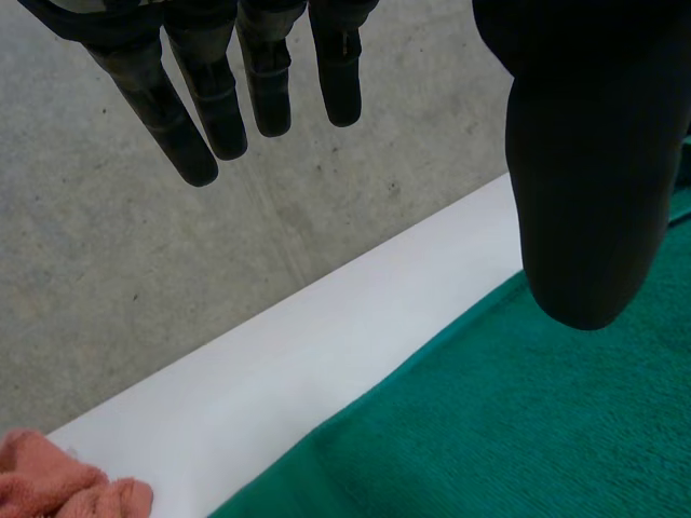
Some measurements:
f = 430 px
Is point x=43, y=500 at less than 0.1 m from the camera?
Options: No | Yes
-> No
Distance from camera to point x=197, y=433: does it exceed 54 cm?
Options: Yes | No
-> No
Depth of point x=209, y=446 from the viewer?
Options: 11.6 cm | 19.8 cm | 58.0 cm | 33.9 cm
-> 33.9 cm
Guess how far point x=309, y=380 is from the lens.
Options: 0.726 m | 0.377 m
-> 0.377 m
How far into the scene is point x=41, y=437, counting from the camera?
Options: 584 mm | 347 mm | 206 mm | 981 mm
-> 347 mm
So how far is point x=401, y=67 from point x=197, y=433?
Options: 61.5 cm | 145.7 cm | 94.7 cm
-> 61.5 cm
